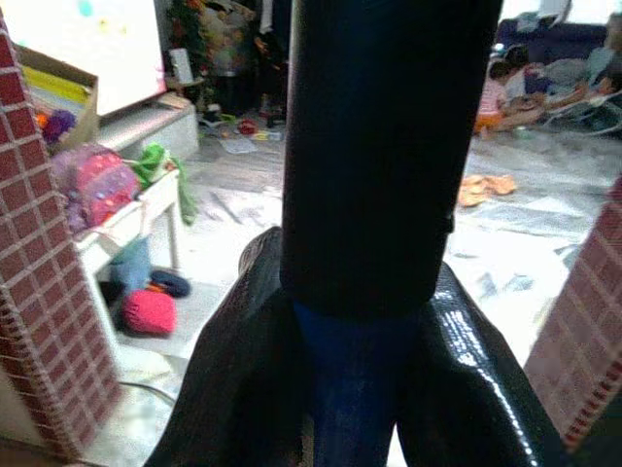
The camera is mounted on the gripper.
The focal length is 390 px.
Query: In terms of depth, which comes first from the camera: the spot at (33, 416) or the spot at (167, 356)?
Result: The spot at (33, 416)
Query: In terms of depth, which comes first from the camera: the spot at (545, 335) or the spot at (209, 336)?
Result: The spot at (209, 336)
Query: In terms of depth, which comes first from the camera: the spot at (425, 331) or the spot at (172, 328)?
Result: The spot at (425, 331)
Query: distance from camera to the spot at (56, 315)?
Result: 73.3 centimetres
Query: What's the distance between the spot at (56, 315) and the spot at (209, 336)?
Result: 82.5 centimetres
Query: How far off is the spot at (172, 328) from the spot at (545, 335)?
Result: 91.8 centimetres
